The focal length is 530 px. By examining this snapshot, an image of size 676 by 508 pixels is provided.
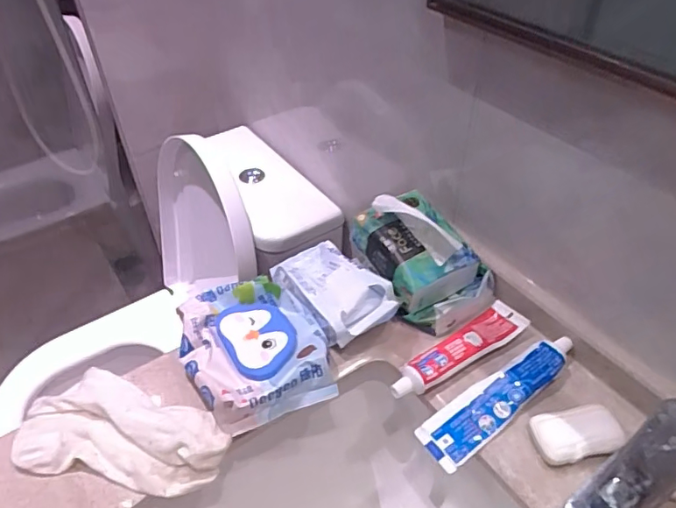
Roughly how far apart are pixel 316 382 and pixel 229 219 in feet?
2.243

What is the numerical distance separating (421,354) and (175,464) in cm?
27.4

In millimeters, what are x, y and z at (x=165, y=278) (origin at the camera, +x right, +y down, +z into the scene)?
(-436, 63, 1348)

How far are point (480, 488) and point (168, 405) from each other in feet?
1.221

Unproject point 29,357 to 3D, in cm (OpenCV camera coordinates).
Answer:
(-69.7, 23.4, 120.2)

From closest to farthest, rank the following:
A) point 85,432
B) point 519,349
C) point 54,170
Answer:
point 85,432, point 519,349, point 54,170

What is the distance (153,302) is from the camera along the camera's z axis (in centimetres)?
130.1

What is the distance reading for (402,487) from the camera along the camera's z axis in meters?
0.643

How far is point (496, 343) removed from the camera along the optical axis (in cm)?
59.7

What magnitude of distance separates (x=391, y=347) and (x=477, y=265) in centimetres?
14.6

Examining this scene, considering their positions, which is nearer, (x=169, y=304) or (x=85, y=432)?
(x=85, y=432)

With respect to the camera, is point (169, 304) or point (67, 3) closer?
point (169, 304)

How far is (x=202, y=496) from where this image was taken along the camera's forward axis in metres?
0.546

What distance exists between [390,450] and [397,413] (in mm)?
45

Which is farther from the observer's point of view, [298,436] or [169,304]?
[169,304]

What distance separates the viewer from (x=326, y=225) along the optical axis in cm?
93.7

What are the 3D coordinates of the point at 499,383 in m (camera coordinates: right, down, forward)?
(0.167, 0.133, 0.550)

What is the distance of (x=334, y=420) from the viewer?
24.55 inches

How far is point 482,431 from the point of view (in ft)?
1.719

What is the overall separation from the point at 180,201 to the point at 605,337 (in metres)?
0.915

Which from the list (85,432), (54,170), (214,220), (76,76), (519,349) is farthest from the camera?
(54,170)

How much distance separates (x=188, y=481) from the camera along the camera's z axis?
493 mm

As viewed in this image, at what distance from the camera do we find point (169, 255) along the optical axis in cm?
132.1
